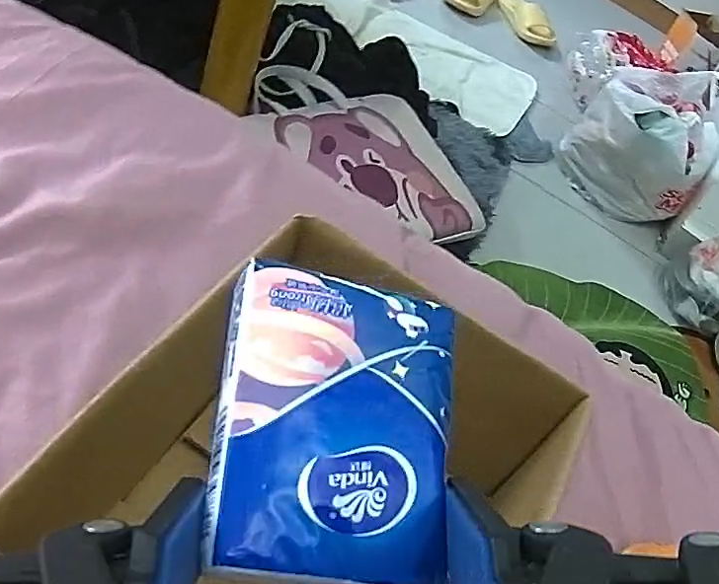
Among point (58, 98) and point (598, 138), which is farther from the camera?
point (598, 138)

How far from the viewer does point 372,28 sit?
150.6 cm

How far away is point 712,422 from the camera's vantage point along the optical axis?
1089 mm

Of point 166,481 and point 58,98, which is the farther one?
point 58,98

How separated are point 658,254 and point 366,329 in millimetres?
1306

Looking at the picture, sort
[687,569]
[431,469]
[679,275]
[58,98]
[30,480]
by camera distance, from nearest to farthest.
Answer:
[687,569] < [431,469] < [30,480] < [58,98] < [679,275]

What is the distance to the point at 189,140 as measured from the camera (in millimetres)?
441

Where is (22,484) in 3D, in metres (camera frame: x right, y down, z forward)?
(-0.100, 0.057, 0.197)

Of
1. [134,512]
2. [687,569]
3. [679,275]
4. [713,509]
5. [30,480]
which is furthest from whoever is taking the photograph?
[679,275]

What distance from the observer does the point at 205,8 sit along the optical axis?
3.608 ft

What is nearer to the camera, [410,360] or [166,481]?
[410,360]

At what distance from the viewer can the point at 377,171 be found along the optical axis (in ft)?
3.469

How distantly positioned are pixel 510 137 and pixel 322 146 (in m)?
0.517

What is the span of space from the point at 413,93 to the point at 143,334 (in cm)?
101.1

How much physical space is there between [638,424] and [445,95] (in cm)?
111.8

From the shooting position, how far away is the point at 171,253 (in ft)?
1.279

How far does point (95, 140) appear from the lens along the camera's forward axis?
1.396 feet

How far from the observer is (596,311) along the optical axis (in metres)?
1.165

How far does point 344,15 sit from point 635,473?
51.74 inches

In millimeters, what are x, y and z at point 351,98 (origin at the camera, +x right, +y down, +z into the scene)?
(-12, -312, 1158)

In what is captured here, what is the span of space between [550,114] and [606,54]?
0.201 meters

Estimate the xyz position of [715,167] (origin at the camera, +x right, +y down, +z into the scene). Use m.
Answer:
(0.669, -0.238, 1.257)

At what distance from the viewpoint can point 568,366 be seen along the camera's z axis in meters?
0.417
